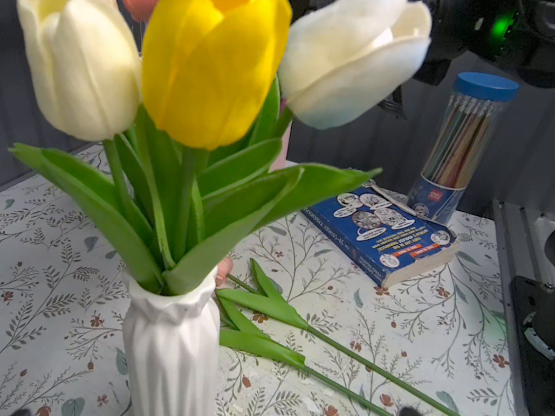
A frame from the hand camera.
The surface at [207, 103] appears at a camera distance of 8.5 cm.
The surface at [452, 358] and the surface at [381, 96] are 37.5 cm apart.
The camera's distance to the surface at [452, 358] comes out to 41.4 cm.
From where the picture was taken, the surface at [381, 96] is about 12.0 cm away.
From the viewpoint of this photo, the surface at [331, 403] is 34.3 cm away.
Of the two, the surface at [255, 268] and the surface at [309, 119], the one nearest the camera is the surface at [309, 119].
